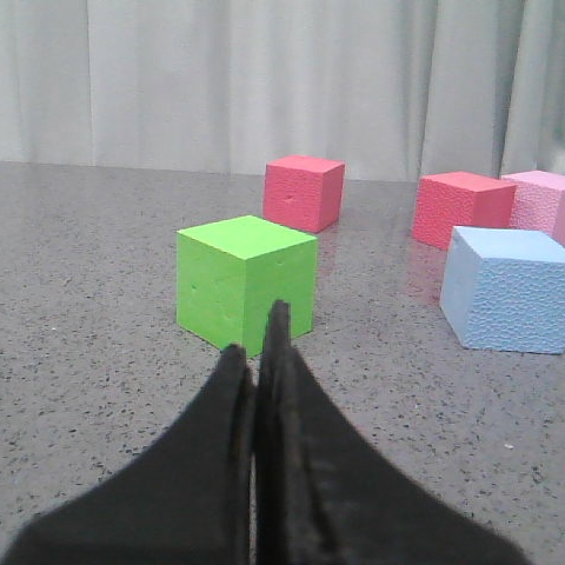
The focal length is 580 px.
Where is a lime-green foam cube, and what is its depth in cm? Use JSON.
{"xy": [238, 264], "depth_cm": 30.5}
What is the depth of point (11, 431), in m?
0.257
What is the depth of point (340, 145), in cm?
77.4
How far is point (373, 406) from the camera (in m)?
0.288
